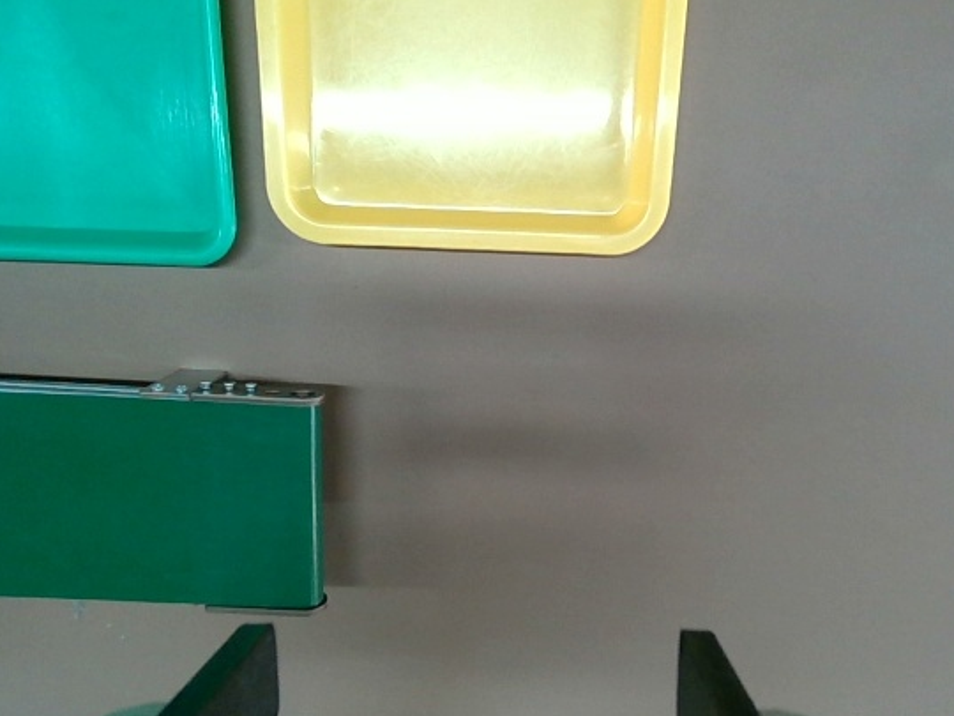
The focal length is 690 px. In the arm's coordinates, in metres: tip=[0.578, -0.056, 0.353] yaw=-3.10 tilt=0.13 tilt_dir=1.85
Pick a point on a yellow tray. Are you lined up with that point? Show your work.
Yellow tray: at (463, 110)
Where the gripper would land: (493, 361)
Gap right in the image ≈ -0.015 m
Gap up in the image ≈ 0.174 m
Image right, in the arm's axes = (cos(yaw), sin(yaw)) = (cos(-3.10), sin(-3.10)) = (-0.999, -0.042)
Image up, in the arm's axes = (-sin(yaw), cos(yaw)) = (0.042, -0.999)
Move = gap right * image right + gap up * image up = -0.015 * (-0.999, -0.042) + 0.174 * (0.042, -0.999) = (0.022, -0.173) m
Target = tip + move = (0.578, -0.056) + (0.022, -0.173) = (0.600, -0.229) m
Distance to move = sqrt(0.022^2 + (-0.173)^2) = 0.174 m
Lined up (within 0.02 m)? 0.174 >= 0.02, so no
